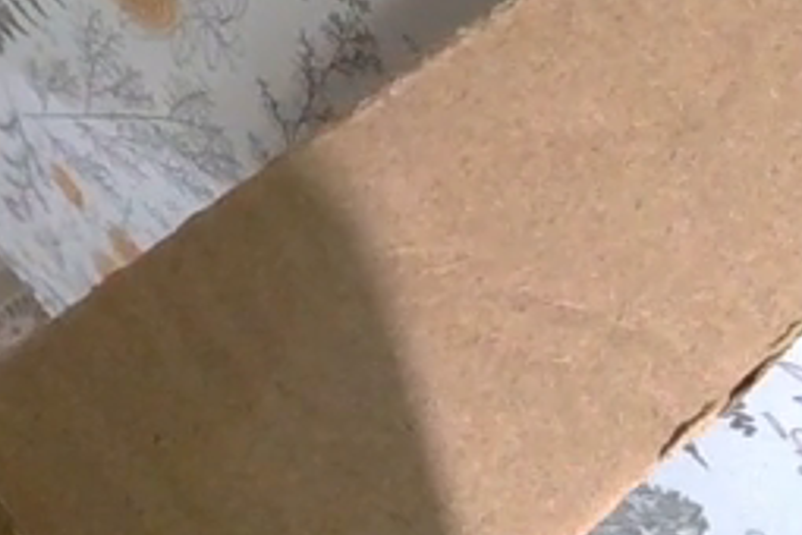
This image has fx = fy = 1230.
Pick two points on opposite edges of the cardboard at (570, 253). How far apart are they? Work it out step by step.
True span ≈ 4.2 cm
Edge pixels: (406, 75), (715, 411)
Span in the image = √((715 - 406)² + (411 - 75)²) = 456 px
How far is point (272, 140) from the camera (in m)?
0.337
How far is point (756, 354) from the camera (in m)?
0.114
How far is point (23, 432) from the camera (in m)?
0.090
